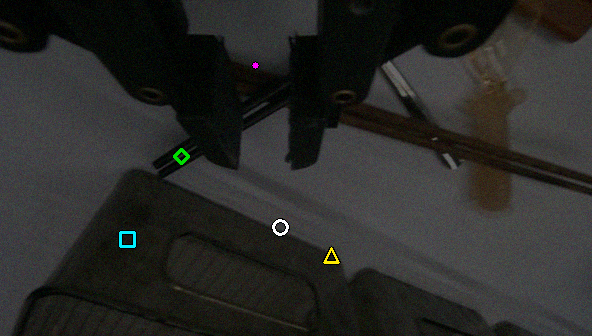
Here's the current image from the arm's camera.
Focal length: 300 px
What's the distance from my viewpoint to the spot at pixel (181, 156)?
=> Depth: 0.159 m.
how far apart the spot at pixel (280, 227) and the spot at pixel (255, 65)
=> They're about 0.102 m apart.
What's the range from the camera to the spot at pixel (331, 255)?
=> 0.207 m from the camera.
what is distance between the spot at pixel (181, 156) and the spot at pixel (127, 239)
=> Estimated: 0.049 m.
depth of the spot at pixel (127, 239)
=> The depth is 0.127 m.
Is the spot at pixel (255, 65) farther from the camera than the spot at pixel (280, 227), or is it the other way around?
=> The spot at pixel (280, 227) is deeper.
